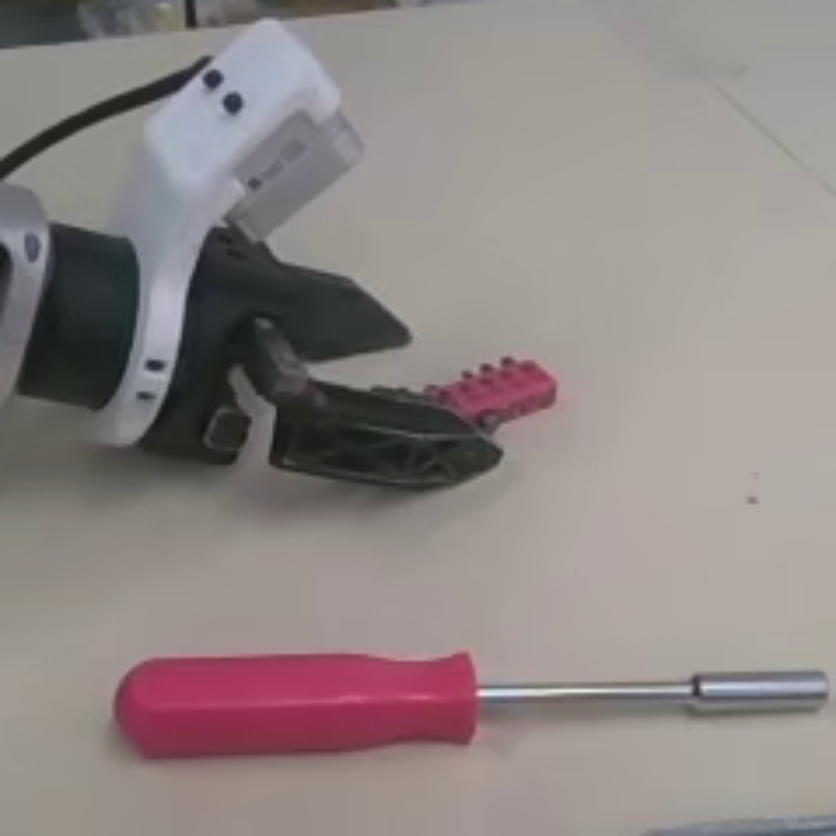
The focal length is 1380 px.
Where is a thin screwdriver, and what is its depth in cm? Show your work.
Location: (253, 704)
Edge pixels: (116, 710), (826, 684)
Span in pixels = sqrt((826 - 116)**2 + (710 - 684)**2) = 710 px
True span ~ 16.9 cm
Depth = focal length * true span / span in pixels = 1380 * 16.9 / 710 = 32.8 cm
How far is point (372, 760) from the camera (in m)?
0.326
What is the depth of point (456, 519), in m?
0.387
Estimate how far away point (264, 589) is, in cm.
36.9
